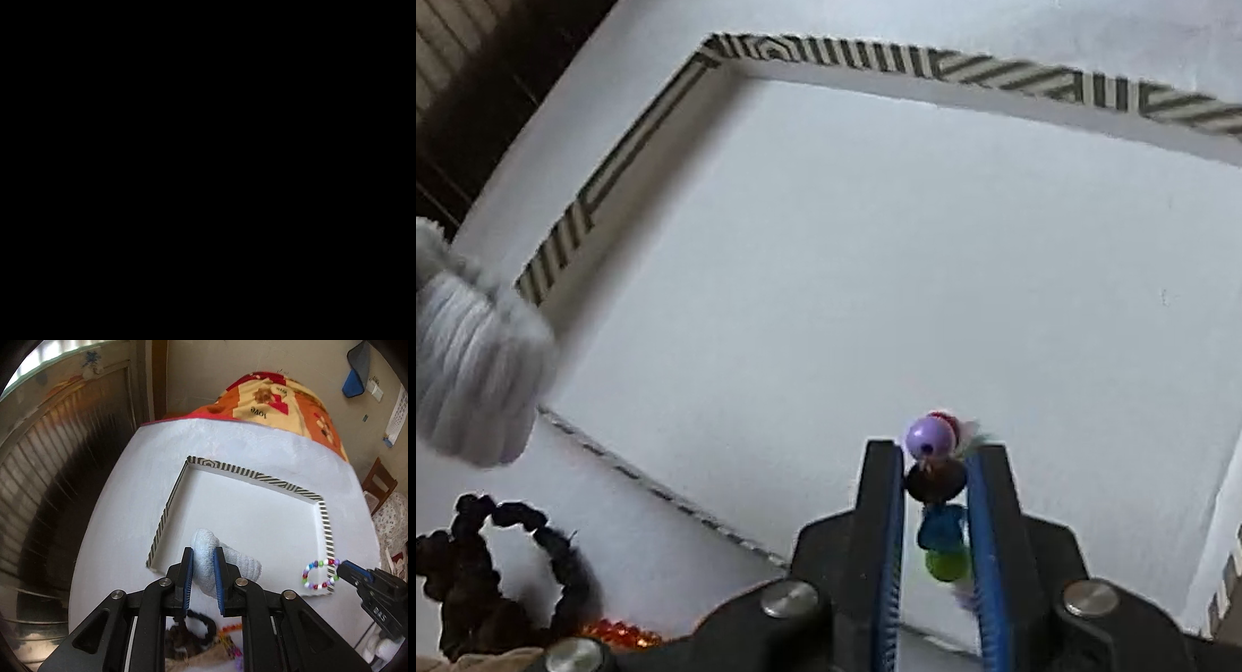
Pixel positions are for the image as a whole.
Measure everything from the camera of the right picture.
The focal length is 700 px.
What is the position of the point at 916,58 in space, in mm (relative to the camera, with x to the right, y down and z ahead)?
(40, -133, 315)

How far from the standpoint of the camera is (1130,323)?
0.806 ft

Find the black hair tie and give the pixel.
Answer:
(501, 565)

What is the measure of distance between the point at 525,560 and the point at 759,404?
0.451ft

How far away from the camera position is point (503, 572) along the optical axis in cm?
29.2

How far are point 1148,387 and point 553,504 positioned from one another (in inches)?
10.22

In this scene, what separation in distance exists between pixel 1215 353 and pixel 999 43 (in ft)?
0.638

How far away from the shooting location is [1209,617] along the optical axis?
165 mm

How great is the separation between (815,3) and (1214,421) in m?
0.325

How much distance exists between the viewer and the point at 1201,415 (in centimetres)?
21.9

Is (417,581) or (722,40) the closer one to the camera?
(417,581)

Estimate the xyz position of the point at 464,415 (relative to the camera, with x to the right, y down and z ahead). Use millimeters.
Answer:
(-104, 24, 179)

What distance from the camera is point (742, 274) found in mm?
323

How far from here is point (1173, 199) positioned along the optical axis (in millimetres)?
262

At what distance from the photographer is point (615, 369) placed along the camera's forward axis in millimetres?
323

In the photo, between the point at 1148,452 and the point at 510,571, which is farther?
the point at 510,571

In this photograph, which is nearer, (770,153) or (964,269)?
(964,269)

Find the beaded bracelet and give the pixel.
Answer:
(936, 483)

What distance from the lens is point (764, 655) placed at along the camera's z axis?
2.83 inches
